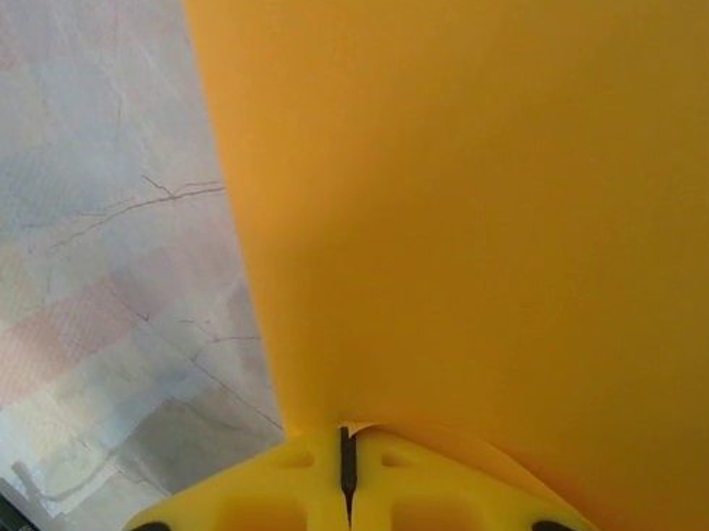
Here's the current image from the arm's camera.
What's the planar correction from the current tool axis to the orange paper at [536, 187]?
A: 17 mm right, then 53 mm down B: 17 mm right, then 53 mm up
Answer: B
Report the depth value at the orange paper at [536, 187].
A: 261 mm B: 120 mm C: 55 mm D: 571 mm
Answer: C
